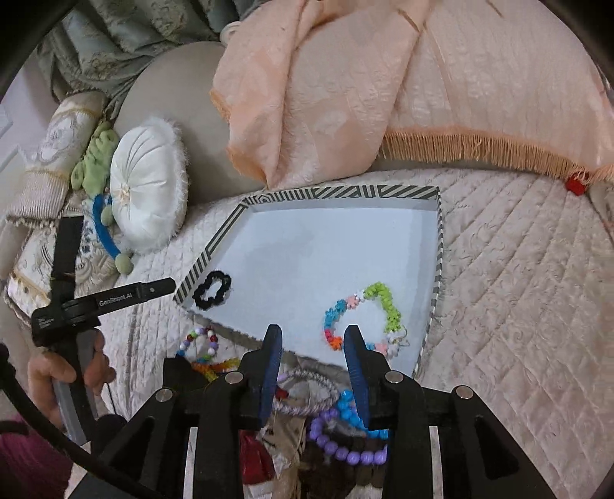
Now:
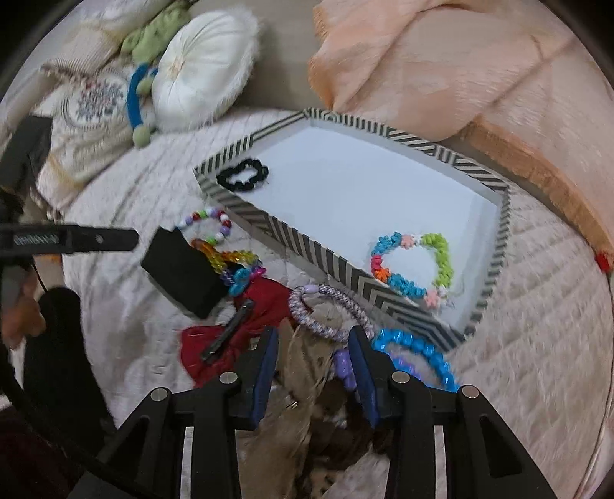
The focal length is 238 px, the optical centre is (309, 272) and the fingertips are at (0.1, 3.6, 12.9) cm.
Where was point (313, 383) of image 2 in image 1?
[294, 448]
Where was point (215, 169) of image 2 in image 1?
[189, 291]
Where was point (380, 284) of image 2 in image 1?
[334, 355]
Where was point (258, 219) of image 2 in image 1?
[232, 331]
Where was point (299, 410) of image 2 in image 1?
[290, 468]
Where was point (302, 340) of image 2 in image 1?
[281, 420]
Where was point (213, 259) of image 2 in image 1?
[209, 376]
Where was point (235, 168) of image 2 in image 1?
[204, 284]
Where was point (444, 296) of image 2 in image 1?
[394, 341]
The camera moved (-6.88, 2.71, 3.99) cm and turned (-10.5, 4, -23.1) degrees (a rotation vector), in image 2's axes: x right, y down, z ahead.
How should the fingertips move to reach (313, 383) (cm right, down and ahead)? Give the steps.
In image 1: (294, 448)
Lens distortion: too large to triangulate
Depth by eye ≈ 12.0 cm
Right of the camera ≈ 0.2 cm
Down from the camera ≈ 6.1 cm
From the fingertips = (right, down, depth) − fingertips = (0.2, 6.1, 12.0) − (0.1, 3.6, 12.9) = (0.1, 2.5, -0.9) cm
Between the fingers? no
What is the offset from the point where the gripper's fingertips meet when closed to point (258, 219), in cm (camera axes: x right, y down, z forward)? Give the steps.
In image 1: (232, 331)
Lens distortion: too large to triangulate
Depth by eye ≈ 21.1 cm
Right of the camera ≈ -4.7 cm
Down from the camera ≈ -4.8 cm
From the fingertips = (right, down, depth) − fingertips = (-4.7, -4.8, 21.1) − (0.1, 3.6, 12.9) = (-4.8, -8.4, 8.2) cm
Between the fingers? no
